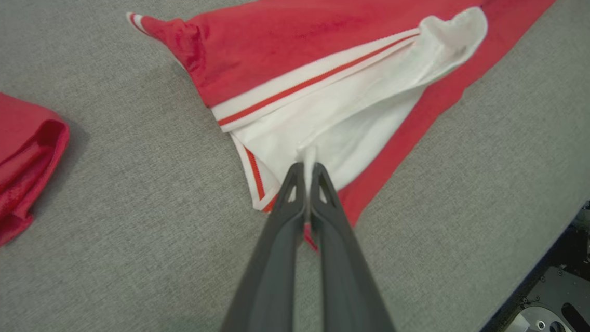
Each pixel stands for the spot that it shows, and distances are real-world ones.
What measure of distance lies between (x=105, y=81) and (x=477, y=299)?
0.940 ft

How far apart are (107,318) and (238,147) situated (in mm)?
118

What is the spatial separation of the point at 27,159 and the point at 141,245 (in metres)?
0.08

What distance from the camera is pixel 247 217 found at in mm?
153

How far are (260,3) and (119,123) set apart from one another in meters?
0.12

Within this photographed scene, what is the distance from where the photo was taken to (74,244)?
0.14 m

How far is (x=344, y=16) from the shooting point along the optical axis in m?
0.17

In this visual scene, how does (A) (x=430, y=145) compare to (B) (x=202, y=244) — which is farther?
(A) (x=430, y=145)

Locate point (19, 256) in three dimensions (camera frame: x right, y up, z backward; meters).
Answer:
(-0.158, -0.052, -0.141)

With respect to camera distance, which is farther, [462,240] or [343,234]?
[462,240]

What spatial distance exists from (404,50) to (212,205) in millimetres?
163

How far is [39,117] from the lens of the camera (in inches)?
5.48

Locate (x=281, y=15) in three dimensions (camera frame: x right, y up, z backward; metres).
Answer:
(-0.009, 0.099, -0.163)

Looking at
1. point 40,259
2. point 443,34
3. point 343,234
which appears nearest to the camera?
point 343,234

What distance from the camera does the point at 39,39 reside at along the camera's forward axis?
7.20 inches

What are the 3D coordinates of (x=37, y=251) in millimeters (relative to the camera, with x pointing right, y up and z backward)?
(-148, -49, -142)

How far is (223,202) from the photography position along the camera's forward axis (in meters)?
0.15

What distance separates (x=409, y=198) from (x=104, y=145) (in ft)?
0.65

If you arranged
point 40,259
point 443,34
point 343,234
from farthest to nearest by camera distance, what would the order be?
point 443,34
point 40,259
point 343,234

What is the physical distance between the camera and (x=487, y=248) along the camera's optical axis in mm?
165

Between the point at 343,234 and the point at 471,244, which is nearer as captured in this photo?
the point at 343,234

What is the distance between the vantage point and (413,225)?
0.16 metres

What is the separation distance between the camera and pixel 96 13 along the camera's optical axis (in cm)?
19.0
